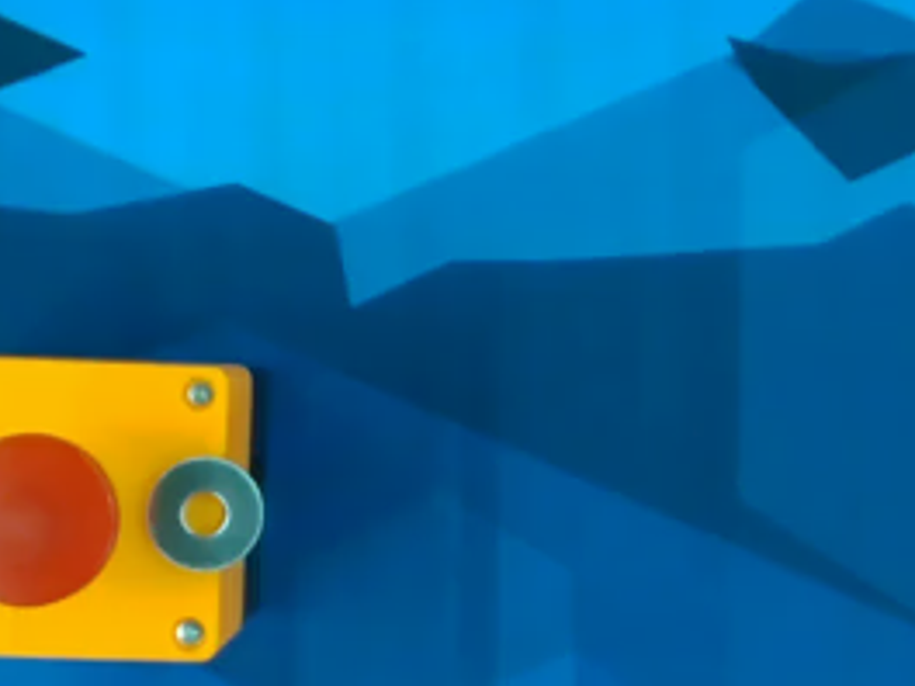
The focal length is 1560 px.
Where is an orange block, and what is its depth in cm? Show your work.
Pixel: (74, 490)
Endpoints: (71, 656), (84, 362)
Apparent size = sqrt((84 - 71)^2 + (656 - 362)^2) = 294 px
Physical size ≈ 7.2 cm
Depth = focal length * physical size / apparent size = 1560 * 7.2 / 294 = 38.2 cm
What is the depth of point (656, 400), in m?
0.45
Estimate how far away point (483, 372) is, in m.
0.45
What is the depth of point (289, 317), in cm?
44.6
